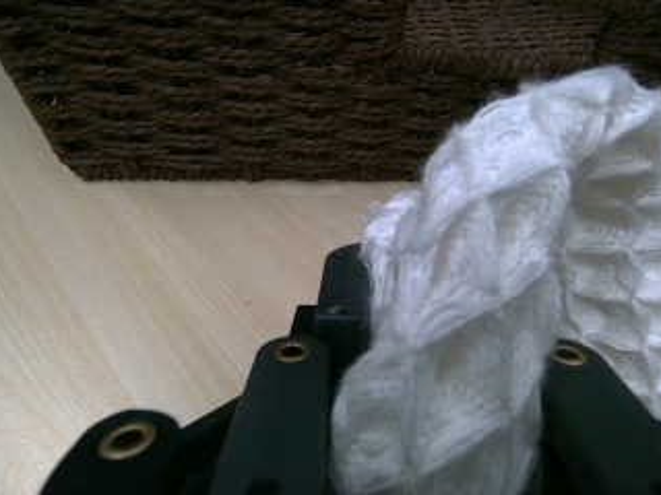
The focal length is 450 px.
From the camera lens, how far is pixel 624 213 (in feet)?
0.27

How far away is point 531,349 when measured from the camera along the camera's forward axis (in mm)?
64

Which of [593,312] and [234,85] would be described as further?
[234,85]

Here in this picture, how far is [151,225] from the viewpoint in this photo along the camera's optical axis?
0.658 feet

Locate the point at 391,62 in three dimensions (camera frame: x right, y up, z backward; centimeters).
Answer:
(2.5, 7.5, -18.1)

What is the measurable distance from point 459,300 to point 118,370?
0.14m

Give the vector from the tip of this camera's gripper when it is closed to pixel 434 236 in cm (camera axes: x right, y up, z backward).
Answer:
(-0.1, 0.8, 4.7)

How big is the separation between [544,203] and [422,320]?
25 mm

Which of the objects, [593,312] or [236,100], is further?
[236,100]

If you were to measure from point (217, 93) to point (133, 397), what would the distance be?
0.393 feet

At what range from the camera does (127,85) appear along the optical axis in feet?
0.61

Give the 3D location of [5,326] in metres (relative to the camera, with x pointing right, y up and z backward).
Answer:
(-0.116, -0.028, -0.167)

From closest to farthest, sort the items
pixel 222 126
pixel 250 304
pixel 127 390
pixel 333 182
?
pixel 127 390 → pixel 250 304 → pixel 222 126 → pixel 333 182

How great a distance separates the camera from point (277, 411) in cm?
6.3

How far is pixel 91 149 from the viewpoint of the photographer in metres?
0.21

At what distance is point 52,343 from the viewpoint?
16.4 cm

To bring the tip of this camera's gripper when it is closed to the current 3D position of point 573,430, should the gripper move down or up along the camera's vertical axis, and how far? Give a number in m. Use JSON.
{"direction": "down", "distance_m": 0.018}

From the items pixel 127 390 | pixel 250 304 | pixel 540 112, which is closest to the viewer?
pixel 540 112

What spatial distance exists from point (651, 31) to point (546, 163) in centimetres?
16.2

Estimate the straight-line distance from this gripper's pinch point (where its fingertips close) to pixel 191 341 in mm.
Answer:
90

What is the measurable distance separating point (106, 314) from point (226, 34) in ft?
0.37

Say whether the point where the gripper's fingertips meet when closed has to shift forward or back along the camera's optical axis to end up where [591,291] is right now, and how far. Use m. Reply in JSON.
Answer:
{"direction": "back", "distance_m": 0.022}

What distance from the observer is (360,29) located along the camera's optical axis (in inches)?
6.69

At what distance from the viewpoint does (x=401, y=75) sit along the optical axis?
0.18 metres

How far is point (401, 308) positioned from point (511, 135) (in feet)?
0.10

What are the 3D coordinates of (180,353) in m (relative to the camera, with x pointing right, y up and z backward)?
(-0.053, -0.038, -0.163)
